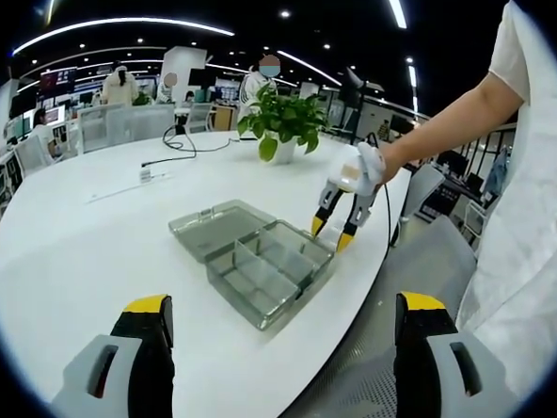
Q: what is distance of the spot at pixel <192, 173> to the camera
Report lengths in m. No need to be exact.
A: I'd say 0.57 m.
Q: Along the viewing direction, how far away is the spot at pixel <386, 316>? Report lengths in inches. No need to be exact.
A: 9 in from the camera.
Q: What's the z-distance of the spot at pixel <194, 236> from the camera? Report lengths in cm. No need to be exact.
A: 30 cm from the camera.
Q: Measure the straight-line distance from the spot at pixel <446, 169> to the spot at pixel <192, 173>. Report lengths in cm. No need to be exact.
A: Straight line: 340 cm.
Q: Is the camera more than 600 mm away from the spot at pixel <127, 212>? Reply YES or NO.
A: NO.
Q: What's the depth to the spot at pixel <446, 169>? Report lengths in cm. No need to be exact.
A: The spot at pixel <446, 169> sits about 225 cm away.
